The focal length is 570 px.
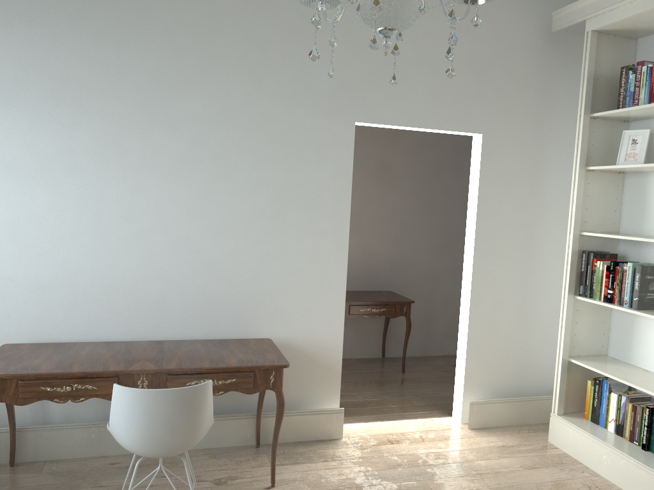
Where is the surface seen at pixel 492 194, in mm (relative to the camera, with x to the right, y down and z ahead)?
(1124, -346, 3856)

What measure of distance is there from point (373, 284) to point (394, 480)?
2502mm

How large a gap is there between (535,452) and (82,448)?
2.71 meters

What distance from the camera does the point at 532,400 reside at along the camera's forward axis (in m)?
4.00

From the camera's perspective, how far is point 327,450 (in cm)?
342

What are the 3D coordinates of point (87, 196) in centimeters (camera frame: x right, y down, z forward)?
(-132, -27, 313)

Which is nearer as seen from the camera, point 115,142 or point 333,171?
point 115,142

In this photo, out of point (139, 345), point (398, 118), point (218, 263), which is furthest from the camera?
point (398, 118)

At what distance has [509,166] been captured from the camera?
3874 millimetres

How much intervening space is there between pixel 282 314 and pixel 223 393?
791 millimetres

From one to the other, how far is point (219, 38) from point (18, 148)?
1.25m

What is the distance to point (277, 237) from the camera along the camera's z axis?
346 centimetres

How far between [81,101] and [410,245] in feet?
10.9

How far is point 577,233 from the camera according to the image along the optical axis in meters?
3.58

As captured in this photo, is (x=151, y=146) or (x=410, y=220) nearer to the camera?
(x=151, y=146)

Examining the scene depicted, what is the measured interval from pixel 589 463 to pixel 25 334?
131 inches

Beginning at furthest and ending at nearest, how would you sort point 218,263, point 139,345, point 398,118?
point 398,118, point 218,263, point 139,345

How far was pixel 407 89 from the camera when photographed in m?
3.61

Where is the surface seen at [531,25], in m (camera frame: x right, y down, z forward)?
(1.38, -1.48, 3.82)

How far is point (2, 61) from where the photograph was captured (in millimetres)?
2954

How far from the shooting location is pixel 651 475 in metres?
2.96

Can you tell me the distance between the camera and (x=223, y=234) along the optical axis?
11.0ft
